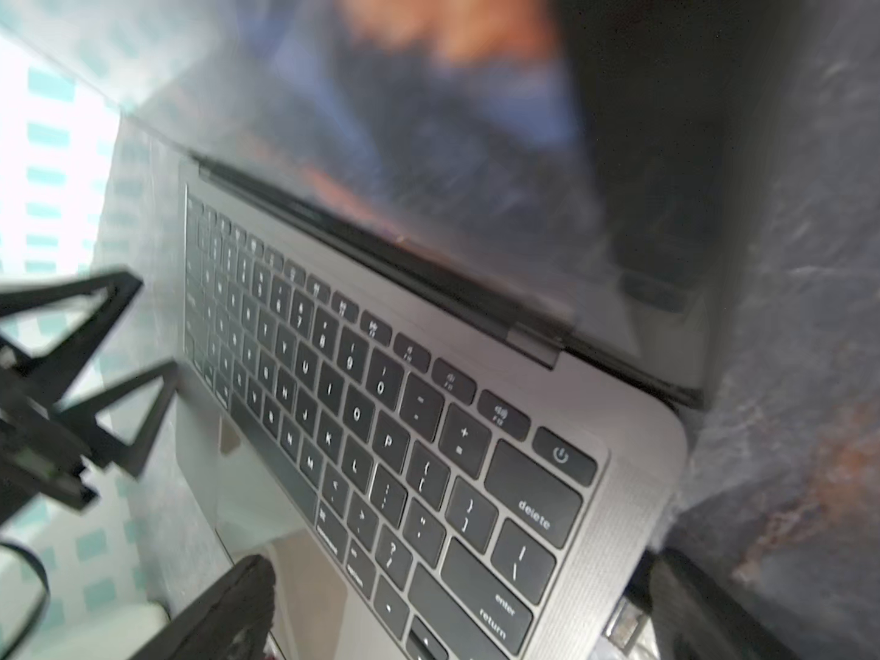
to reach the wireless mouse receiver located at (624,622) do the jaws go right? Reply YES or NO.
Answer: YES
